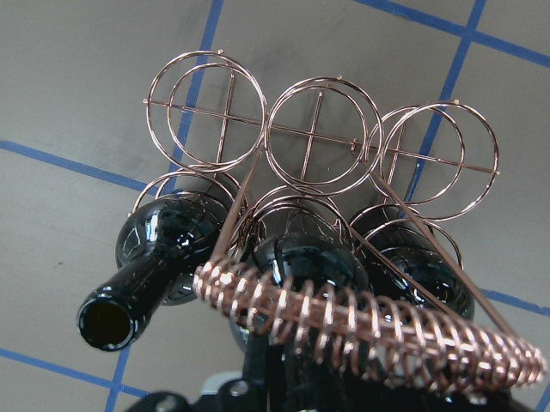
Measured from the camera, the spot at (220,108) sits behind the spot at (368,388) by eleven inches.
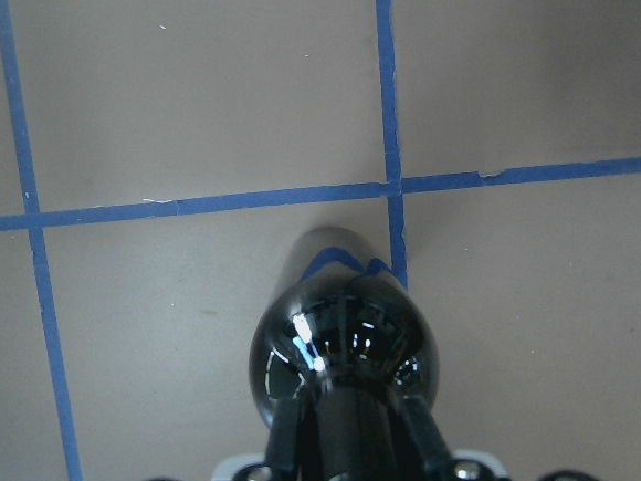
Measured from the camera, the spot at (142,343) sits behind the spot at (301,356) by seven inches.
